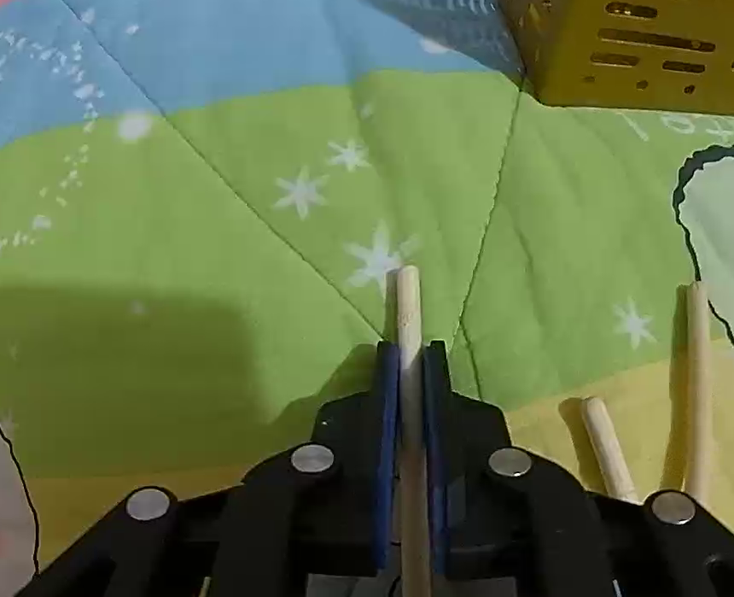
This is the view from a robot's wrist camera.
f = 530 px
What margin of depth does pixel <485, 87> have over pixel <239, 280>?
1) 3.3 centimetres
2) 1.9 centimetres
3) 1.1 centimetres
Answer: 1
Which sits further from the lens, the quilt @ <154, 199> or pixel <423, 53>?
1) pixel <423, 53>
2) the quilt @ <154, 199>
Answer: 1
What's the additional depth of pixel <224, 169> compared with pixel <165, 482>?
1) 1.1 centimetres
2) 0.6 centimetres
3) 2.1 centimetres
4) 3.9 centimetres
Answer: 4
